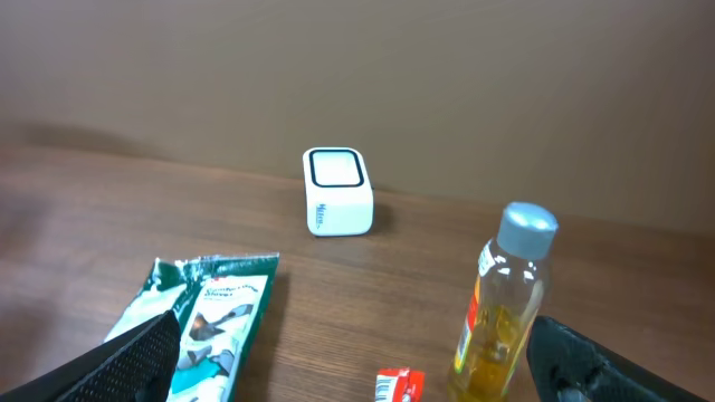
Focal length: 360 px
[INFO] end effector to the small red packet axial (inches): 4.1
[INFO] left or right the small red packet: right
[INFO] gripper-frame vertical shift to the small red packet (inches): 5.8 down
